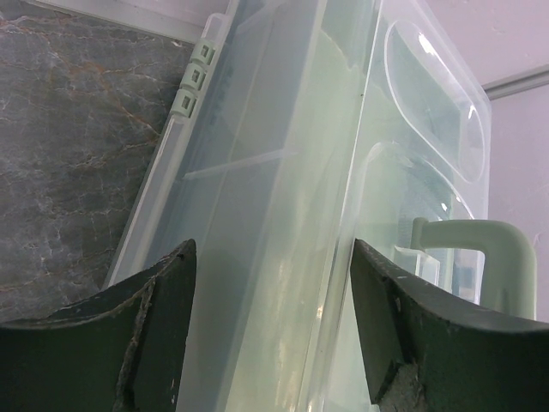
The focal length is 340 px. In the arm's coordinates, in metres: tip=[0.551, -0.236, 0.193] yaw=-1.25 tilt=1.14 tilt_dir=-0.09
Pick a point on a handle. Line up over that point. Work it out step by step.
Handle: at (508, 291)
Going straight down, the gripper lands at: (275, 251)
Error right in the picture ≈ 0.088 m
Error up in the picture ≈ -0.020 m
Picture right, in the arm's axes = (cos(yaw), sin(yaw)) = (cos(-1.25), sin(-1.25)) = (0.315, -0.949)
Picture up, in the arm's axes = (-sin(yaw), cos(yaw)) = (0.949, 0.315)
Move = error right × picture right + error up × picture up = 0.088 × (0.315, -0.949) + (-0.020) × (0.949, 0.315) = (0.009, -0.090) m
New position = tip + move = (0.551, -0.236) + (0.009, -0.090) = (0.560, -0.326) m
Length of the move = √(0.009² + (-0.090)²) = 0.090 m
Lined up before the move (within 0.02 m)? 0.090 ≥ 0.02, so no
